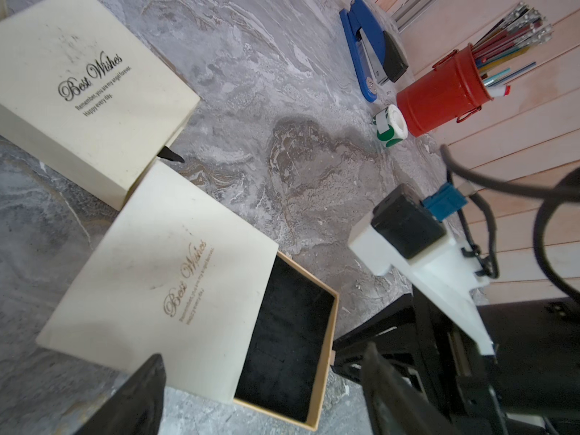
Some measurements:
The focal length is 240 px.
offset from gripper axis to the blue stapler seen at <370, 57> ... 6.4 in to the right, 5.2 in up
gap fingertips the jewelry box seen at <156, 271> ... 2.5 in
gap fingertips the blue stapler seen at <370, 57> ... 16.9 in
